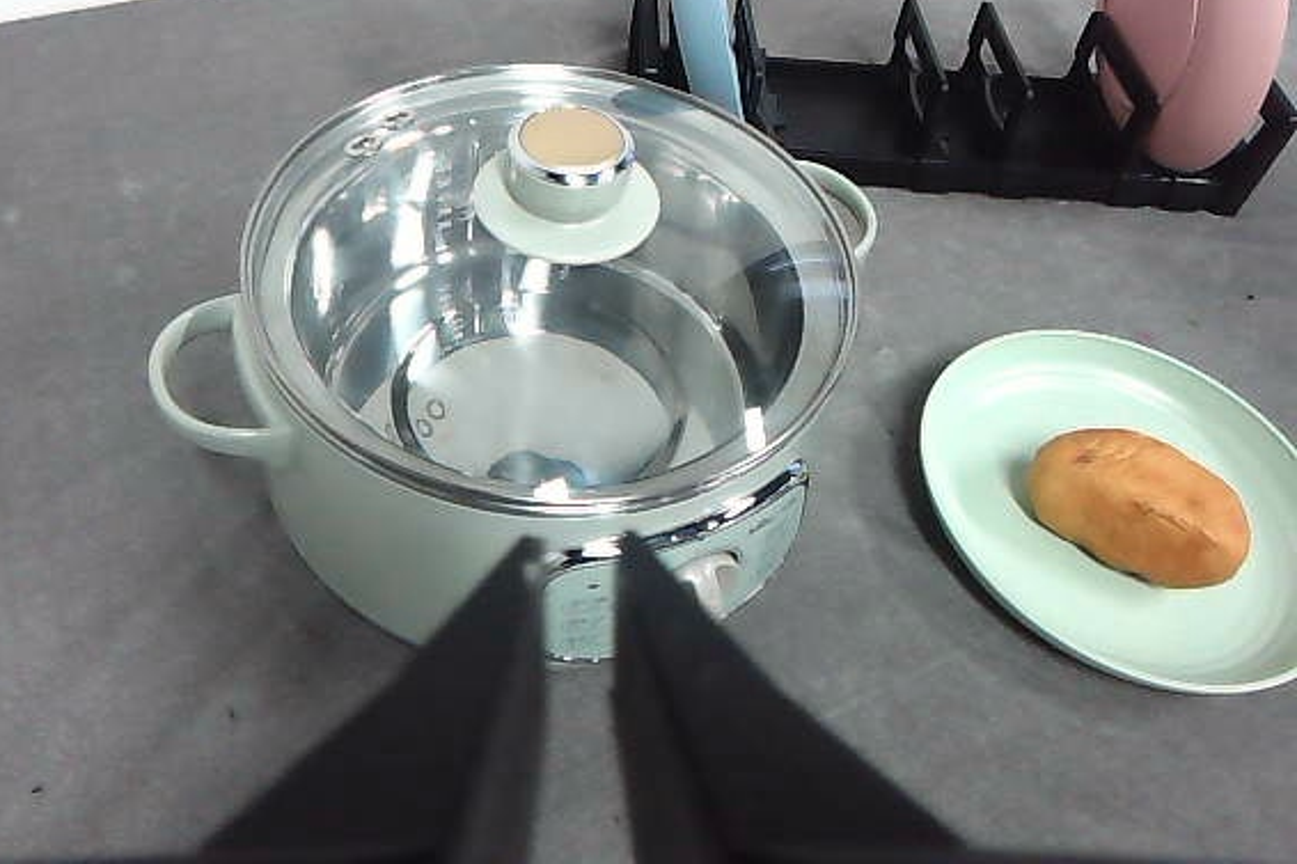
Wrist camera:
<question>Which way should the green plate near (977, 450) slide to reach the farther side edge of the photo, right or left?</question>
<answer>Left</answer>
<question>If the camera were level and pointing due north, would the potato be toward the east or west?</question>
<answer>East</answer>
